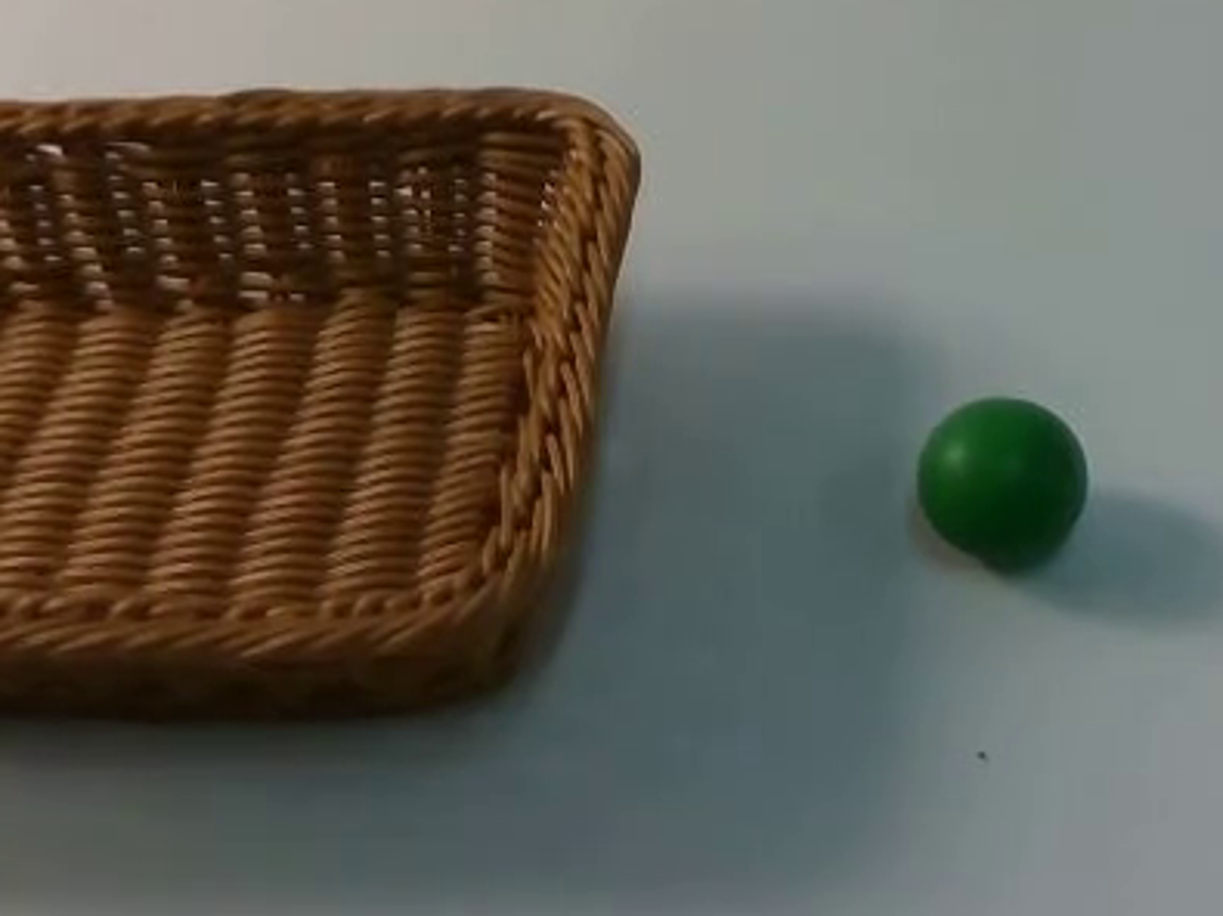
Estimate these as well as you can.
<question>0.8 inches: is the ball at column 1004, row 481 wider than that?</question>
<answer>yes</answer>
